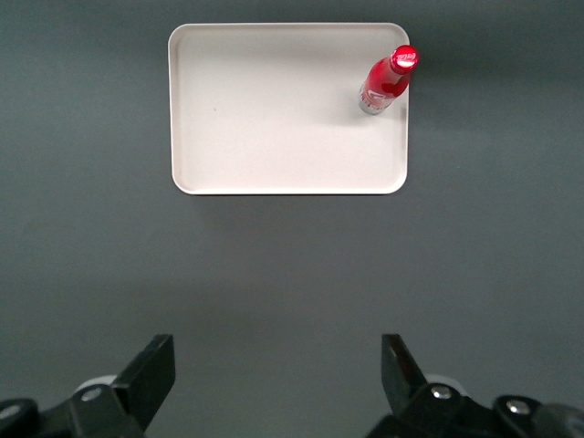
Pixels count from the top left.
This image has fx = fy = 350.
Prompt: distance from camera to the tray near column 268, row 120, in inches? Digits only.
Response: 22.0

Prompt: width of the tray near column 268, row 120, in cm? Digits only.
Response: 26.4

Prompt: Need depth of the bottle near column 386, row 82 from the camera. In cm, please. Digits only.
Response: 42.8

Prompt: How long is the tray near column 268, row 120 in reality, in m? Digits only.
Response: 0.375

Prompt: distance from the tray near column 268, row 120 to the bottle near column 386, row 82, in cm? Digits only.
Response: 20.2

